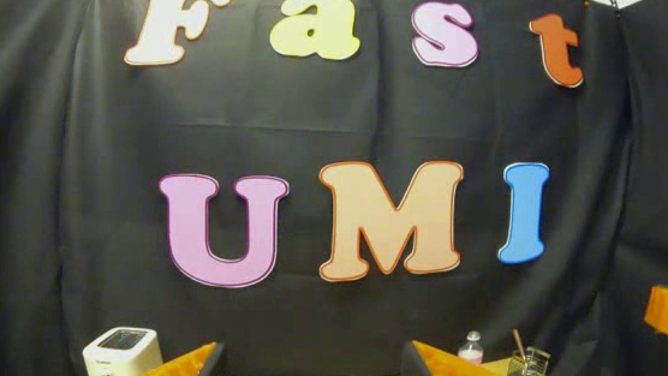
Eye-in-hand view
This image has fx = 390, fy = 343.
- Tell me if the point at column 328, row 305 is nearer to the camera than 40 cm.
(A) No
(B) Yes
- A
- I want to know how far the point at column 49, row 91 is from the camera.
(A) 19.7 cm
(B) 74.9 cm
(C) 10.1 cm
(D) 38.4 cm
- B
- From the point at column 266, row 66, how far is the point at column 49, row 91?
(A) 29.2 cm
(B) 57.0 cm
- B
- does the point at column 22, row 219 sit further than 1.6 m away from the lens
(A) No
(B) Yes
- A
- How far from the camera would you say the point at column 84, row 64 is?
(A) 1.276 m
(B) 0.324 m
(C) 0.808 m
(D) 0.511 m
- C
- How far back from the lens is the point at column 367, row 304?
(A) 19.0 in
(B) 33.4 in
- B
